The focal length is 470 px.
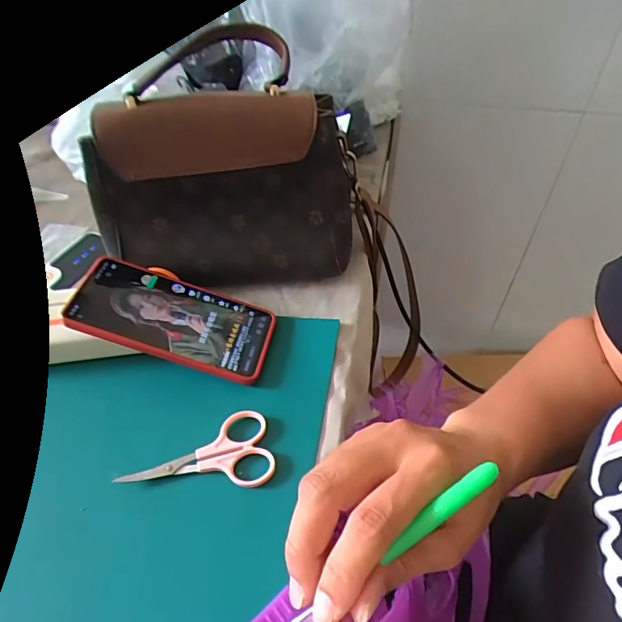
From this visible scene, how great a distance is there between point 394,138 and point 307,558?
0.68m

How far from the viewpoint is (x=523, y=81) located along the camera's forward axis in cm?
63.5

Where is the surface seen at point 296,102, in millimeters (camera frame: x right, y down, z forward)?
(-11, -164, 368)

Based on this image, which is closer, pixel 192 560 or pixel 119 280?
pixel 192 560

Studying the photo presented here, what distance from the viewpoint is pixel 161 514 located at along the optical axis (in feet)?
1.12

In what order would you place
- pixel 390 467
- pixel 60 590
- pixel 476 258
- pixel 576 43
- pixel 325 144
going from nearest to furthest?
pixel 390 467, pixel 60 590, pixel 325 144, pixel 576 43, pixel 476 258

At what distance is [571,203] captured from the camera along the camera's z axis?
2.881ft

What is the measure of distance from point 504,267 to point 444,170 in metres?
0.25

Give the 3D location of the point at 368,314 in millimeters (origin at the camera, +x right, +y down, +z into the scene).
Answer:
(56, 4, 453)

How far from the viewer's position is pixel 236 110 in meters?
0.37

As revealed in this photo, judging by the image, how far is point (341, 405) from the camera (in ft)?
1.25

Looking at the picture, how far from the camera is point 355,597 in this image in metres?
0.18

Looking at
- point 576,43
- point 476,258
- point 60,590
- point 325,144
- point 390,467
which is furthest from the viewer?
point 476,258

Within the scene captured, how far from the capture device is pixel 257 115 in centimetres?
36.8

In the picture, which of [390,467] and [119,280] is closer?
[390,467]

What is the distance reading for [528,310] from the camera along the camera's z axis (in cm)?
104.6

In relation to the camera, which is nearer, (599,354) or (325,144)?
(599,354)

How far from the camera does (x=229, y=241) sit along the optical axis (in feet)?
1.42

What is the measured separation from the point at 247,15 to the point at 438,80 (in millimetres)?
305

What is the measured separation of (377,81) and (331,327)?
1.174 ft

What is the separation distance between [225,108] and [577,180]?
28.48 inches

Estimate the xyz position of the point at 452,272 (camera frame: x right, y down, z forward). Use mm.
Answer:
(318, -86, 1048)

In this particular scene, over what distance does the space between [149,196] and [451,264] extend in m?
0.79
